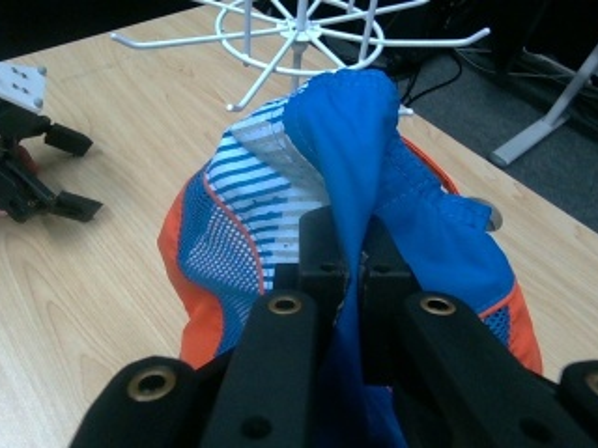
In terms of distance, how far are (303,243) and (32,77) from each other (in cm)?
33.9

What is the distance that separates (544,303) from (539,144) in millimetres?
1335

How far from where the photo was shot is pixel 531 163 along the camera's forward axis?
4.672ft

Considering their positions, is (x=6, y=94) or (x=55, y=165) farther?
(x=55, y=165)

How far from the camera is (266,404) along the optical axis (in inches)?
2.01

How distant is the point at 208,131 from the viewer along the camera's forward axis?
0.48 metres

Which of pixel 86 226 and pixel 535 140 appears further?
pixel 535 140

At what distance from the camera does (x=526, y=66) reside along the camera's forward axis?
72.05 inches

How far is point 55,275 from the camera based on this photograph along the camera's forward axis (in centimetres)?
34.9

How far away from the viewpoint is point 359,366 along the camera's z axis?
0.270 feet

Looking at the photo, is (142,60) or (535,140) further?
(535,140)

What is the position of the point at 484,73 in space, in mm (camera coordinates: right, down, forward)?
(819, -663, 1784)

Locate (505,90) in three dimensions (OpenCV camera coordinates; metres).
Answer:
(0.875, -0.566, 1.716)

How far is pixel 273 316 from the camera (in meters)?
0.07

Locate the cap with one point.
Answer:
(425, 213)

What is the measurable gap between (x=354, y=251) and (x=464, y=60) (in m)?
2.04

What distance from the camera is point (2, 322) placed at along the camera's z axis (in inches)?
12.58
